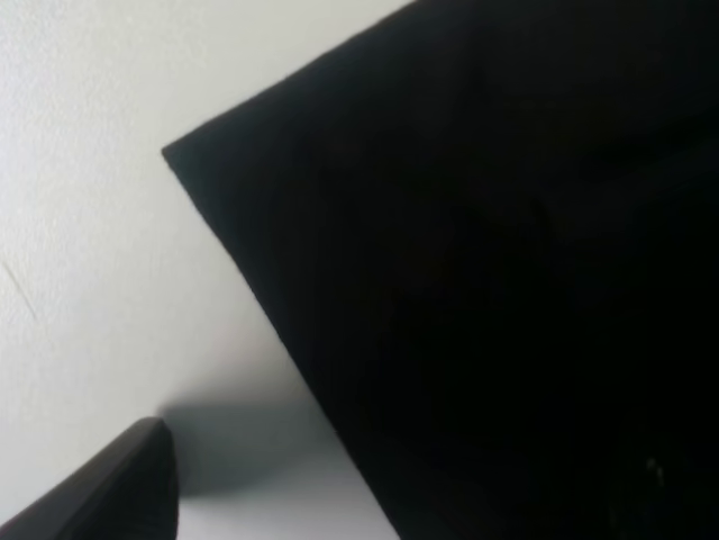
Q1. Which one is closer up, the point at <91, 370> or the point at <539, 135>?
A1. The point at <539, 135>

Q2. How far from the point at <225, 406> is the point at <116, 403>?
A2. 0.8 inches

Q3. which is nearer, the point at <116, 403> or the point at <143, 451>
A3. The point at <143, 451>

Q4. Could you estimate how far the point at <225, 406> is from the camera?
A4. 4.9 inches

Q5. Is the point at <312, 207> in excess of 2 inches from the lens?
A5. Yes

